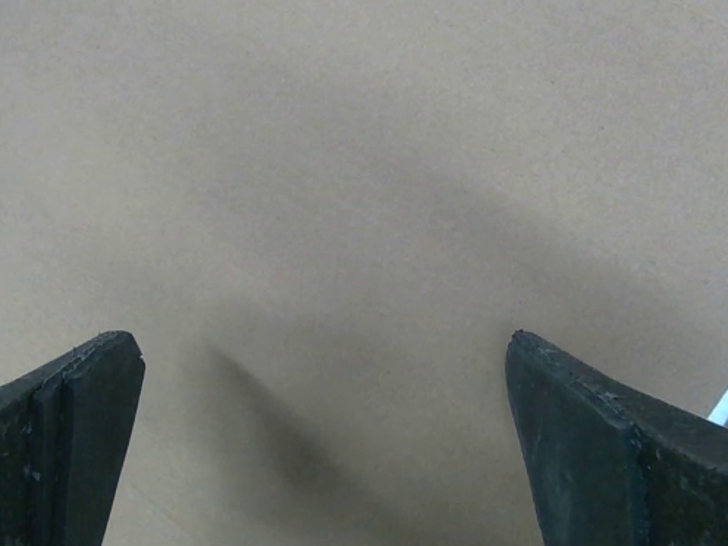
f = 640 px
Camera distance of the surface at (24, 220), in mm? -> Looks like 189 millimeters.
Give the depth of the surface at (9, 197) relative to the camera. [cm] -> I'd estimate 19.0 centimeters.
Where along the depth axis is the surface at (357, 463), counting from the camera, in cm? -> It's about 16.3 centimeters away.
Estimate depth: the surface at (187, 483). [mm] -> That's 174 millimeters.
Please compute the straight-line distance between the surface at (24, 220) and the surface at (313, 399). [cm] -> Close to 10.5 centimeters.
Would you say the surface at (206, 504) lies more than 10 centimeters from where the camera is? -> yes
